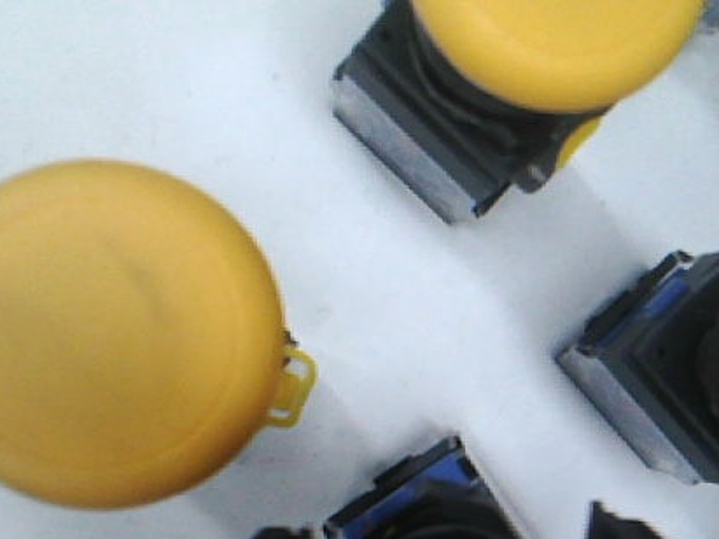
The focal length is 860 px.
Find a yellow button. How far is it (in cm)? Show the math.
Location: (102, 354)
Edge pixels: (28, 171), (166, 493)
Apparent size = sqrt((166 - 28)^2 + (493 - 171)^2) = 350 px
True size: about 3.7 cm
Depth = focal length * true size / apparent size = 860 * 3.7 / 350 = 9.1 cm
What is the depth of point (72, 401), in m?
0.091
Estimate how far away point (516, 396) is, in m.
0.180
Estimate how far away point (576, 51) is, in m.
0.102
